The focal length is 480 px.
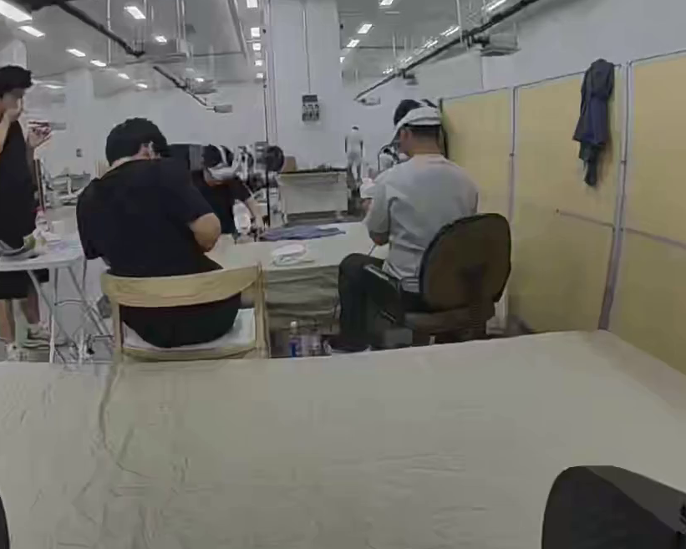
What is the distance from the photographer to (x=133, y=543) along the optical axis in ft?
2.058

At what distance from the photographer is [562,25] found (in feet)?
22.738

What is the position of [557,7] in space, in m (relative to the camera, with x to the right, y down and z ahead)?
(3.919, -4.526, 6.964)

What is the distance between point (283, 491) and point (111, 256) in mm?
981

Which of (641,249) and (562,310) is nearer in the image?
(641,249)

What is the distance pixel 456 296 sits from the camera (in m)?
1.790

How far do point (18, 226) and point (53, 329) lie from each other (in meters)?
0.521

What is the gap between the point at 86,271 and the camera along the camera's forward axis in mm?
1921

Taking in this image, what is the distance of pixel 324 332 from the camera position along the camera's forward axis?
2419 mm

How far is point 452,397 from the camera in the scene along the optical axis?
1097 millimetres

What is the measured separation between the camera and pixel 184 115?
23.107 feet

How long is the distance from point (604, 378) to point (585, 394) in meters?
0.117

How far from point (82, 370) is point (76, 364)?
53 mm

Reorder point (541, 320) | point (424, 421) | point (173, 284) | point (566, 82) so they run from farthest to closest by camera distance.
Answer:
point (541, 320)
point (566, 82)
point (173, 284)
point (424, 421)

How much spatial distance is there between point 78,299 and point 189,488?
1602 millimetres

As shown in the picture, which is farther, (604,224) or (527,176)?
(527,176)

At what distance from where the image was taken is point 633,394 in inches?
39.90

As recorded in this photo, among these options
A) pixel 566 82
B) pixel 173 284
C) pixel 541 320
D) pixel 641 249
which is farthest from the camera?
pixel 541 320

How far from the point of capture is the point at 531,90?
234.3cm

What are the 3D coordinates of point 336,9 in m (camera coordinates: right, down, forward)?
(-0.009, -4.038, 6.528)

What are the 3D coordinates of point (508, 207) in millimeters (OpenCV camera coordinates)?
(989, -382, 2709)

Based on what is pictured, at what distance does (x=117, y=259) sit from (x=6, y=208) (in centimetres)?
100.8

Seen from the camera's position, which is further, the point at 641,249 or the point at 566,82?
the point at 566,82
